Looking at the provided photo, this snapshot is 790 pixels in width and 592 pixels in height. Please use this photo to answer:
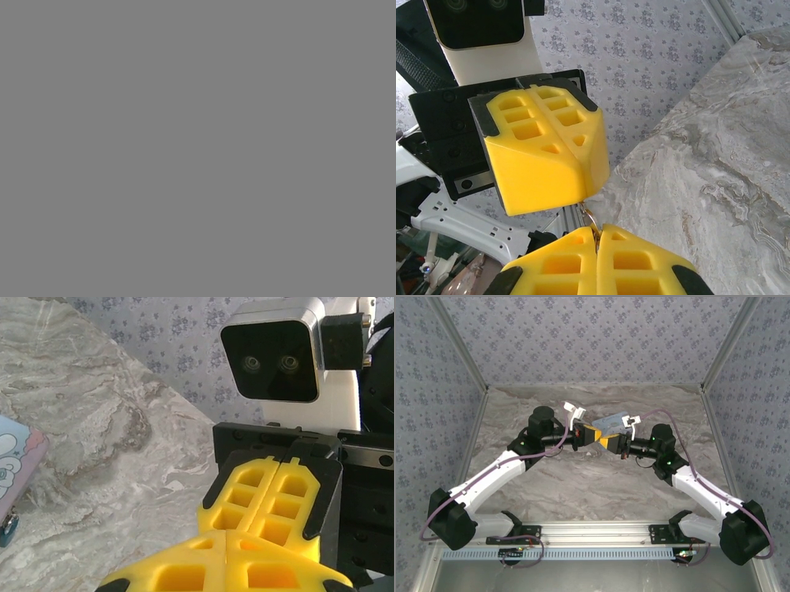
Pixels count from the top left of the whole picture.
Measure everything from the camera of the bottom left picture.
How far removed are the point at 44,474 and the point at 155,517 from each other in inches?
6.36

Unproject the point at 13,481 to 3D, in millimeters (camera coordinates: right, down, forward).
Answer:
(-174, 35, 305)

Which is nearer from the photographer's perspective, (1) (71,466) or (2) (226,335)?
(2) (226,335)

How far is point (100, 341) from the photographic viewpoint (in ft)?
2.192

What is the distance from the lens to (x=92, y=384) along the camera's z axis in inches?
22.62

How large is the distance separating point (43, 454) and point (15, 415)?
14.1 cm

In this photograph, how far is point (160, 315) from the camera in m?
0.666

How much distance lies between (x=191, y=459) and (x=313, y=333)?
1.616 feet

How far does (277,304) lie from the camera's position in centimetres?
10.9

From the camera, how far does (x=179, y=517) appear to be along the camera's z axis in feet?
1.597

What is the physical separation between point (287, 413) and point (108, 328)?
68.7 cm

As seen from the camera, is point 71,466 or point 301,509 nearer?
point 301,509

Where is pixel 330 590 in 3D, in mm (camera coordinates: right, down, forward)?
(26, 28, 59)

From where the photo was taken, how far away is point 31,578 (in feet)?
1.103

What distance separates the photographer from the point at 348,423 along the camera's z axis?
5.01 inches

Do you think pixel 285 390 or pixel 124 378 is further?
pixel 124 378

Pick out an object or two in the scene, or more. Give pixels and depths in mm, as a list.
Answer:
- blue padlock (8, 527): 326 mm

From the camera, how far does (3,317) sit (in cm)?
55.5
